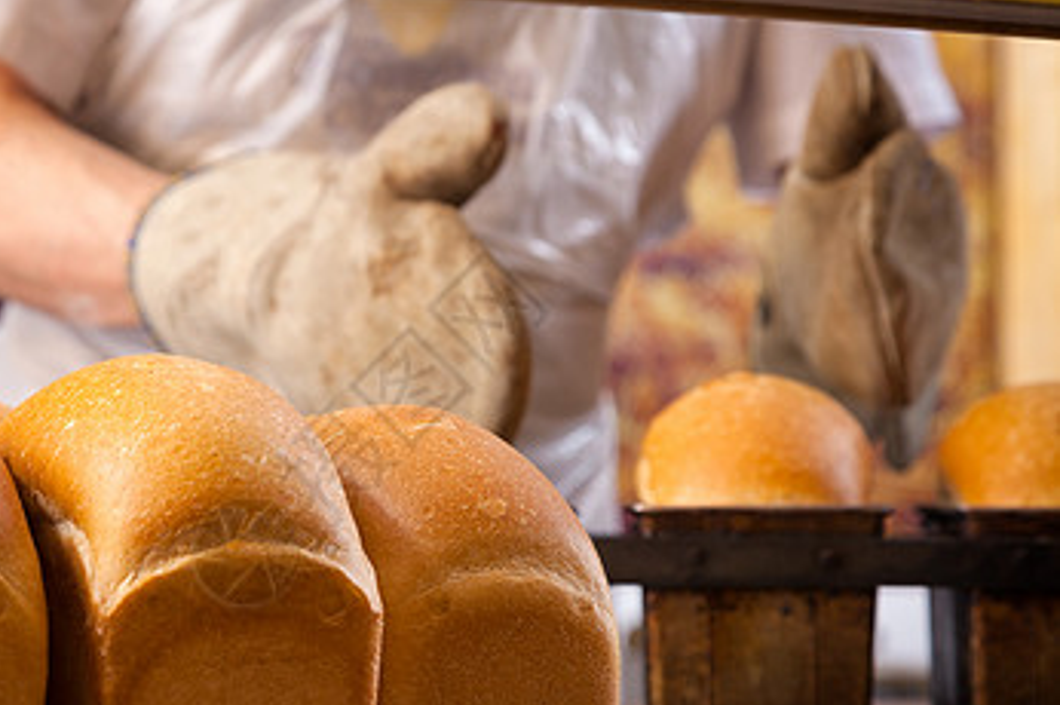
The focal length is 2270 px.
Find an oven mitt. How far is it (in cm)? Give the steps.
Position in the image: (865, 262)
Edge pixels: (853, 50), (896, 467)
Span in pixels = sqrt((896 - 853)^2 + (467 - 50)^2) = 419 px
Actual span ≈ 22.0 cm
Depth = focal length * actual span / span in pixels = 2270 * 22.0 / 419 = 119.2 cm
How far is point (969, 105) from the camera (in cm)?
141.3
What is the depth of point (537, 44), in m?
1.25
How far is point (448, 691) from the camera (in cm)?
68.9
